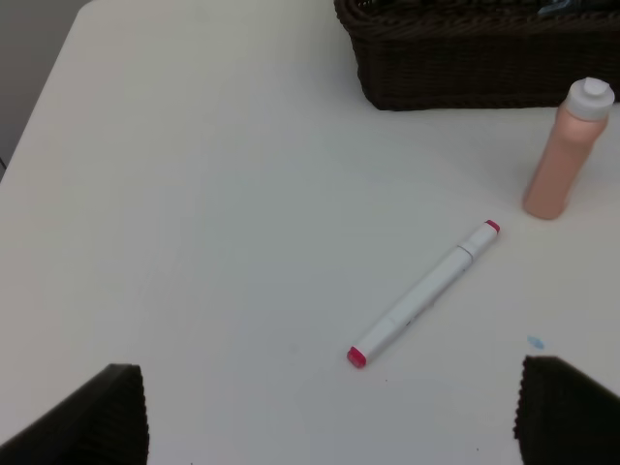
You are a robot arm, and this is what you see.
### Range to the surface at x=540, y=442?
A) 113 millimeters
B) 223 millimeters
A)

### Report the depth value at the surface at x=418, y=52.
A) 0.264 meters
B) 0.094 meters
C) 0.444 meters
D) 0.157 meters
C)

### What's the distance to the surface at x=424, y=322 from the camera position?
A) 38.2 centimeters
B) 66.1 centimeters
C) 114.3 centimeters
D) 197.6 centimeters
A)

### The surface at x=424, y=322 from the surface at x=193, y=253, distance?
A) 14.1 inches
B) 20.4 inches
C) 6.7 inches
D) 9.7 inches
C)

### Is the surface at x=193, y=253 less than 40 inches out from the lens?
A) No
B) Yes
B)

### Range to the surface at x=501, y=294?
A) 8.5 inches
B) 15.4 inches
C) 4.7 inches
B)

